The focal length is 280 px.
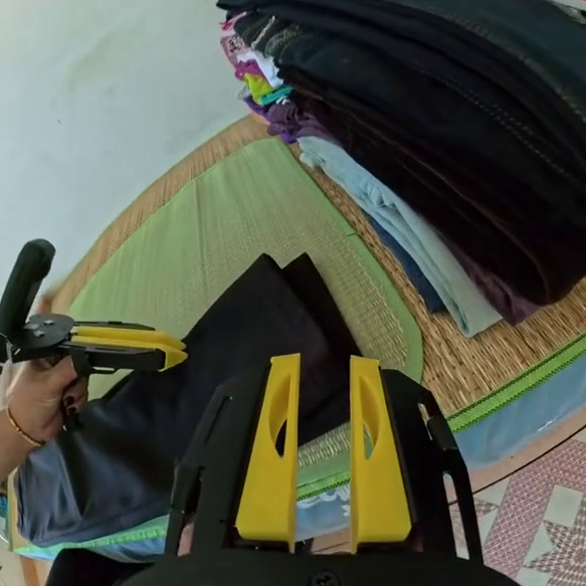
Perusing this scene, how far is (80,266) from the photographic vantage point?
3.355 feet

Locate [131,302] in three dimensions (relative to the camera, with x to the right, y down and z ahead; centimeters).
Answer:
(-37.1, 0.4, 60.3)

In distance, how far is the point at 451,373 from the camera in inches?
8.50

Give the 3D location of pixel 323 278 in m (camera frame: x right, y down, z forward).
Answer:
(0.037, -0.018, 0.353)

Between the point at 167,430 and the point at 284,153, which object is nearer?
the point at 167,430

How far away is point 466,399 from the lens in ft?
0.64

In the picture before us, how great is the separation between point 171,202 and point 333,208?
0.56 m

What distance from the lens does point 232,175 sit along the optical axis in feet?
2.21

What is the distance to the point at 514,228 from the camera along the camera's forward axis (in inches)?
5.71

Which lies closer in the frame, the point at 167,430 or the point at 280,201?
the point at 167,430

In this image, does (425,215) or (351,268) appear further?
(351,268)

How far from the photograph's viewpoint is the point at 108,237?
97.3 cm

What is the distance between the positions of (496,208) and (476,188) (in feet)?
0.07

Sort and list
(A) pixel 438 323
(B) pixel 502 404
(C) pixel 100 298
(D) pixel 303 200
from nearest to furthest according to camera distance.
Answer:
(B) pixel 502 404 < (A) pixel 438 323 < (D) pixel 303 200 < (C) pixel 100 298

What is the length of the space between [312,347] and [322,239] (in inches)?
6.83

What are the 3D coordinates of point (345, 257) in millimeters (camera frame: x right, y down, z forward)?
(64, -45, 355)

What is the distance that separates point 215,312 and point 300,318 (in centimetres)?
13.0

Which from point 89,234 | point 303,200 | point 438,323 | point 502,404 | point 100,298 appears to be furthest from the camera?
point 89,234

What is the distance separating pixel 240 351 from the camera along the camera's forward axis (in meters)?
0.32

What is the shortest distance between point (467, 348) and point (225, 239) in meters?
0.44

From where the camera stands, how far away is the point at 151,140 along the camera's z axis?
0.91 meters

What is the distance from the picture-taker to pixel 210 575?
3.5 cm

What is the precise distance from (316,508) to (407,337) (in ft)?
0.65
